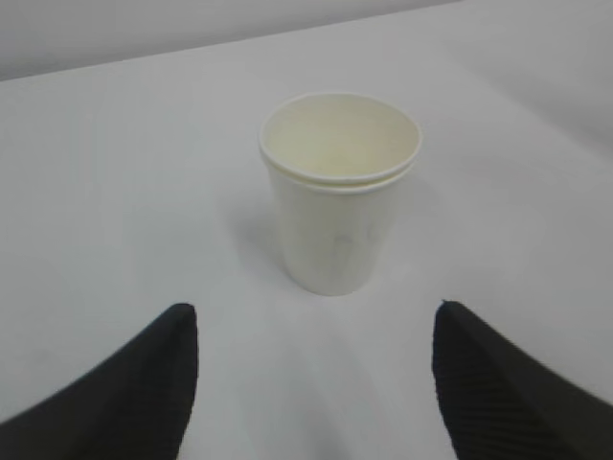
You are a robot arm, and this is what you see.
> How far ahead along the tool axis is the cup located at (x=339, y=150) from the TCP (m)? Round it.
Approximately 0.13 m.
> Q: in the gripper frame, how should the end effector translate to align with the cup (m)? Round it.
Roughly 0.01 m to the right and 0.02 m up.
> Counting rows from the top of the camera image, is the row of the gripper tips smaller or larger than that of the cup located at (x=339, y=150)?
The row number is larger for the gripper tips.
